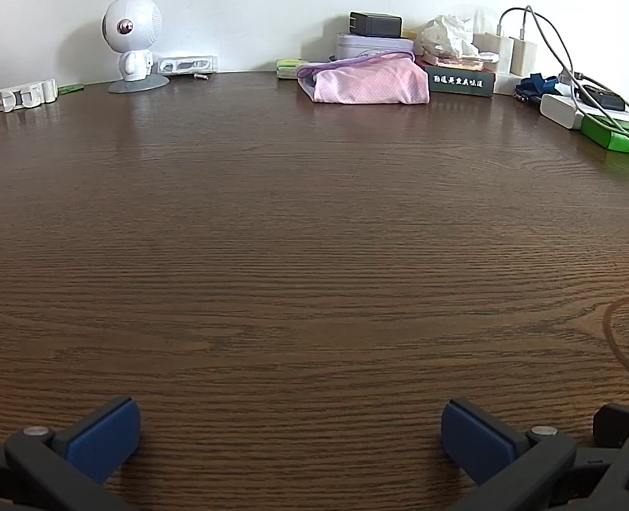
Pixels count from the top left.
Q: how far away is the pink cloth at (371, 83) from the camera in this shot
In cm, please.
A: 49.0 cm
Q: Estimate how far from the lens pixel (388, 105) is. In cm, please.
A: 50.2 cm
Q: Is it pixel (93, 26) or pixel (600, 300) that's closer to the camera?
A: pixel (600, 300)
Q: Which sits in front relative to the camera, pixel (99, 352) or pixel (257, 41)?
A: pixel (99, 352)
